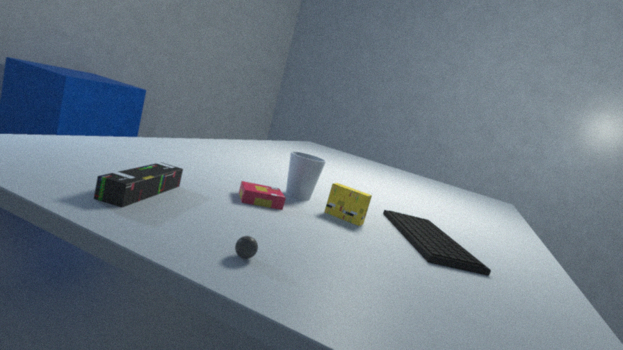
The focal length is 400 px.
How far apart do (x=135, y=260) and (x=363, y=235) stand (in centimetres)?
45.4

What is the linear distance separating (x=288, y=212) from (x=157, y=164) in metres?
0.274

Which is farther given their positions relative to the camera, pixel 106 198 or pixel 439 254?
pixel 439 254

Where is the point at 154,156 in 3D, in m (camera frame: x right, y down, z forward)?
(-0.390, -0.046, 0.984)

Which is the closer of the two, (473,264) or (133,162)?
(473,264)

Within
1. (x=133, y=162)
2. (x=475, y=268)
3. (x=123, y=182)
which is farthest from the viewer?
(x=133, y=162)

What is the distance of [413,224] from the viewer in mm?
944

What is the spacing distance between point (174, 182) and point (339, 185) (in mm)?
348

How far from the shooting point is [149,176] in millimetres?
677

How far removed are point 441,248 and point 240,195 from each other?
428 millimetres

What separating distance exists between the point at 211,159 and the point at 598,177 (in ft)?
7.733

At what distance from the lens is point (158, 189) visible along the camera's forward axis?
708 millimetres

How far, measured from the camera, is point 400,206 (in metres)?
1.202

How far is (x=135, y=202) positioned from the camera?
0.644m

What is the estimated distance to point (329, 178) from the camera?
53.38 inches

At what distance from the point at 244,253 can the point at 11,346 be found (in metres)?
1.373

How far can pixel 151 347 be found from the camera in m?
1.567

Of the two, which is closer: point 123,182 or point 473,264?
point 123,182

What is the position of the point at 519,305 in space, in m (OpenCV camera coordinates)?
(0.345, 0.216, 0.658)

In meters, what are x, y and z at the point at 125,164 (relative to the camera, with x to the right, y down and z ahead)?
(-0.398, -0.023, 0.849)

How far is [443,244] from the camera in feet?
2.747

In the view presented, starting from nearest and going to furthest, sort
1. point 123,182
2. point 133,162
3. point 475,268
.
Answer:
1. point 123,182
2. point 475,268
3. point 133,162

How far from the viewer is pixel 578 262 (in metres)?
2.421
